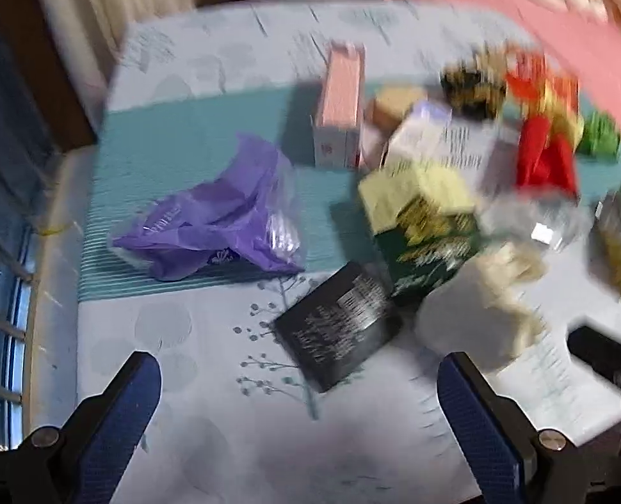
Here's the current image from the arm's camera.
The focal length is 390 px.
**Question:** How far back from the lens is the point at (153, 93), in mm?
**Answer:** Roughly 379 mm.

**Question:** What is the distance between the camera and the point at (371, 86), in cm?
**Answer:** Estimated at 39.3 cm.

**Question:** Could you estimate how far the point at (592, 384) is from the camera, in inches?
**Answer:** That's 9.4 in.

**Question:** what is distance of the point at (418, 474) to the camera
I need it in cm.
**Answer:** About 21.1 cm from the camera.

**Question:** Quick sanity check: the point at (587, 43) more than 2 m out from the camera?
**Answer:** No.

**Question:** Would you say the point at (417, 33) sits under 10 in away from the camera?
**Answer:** No.

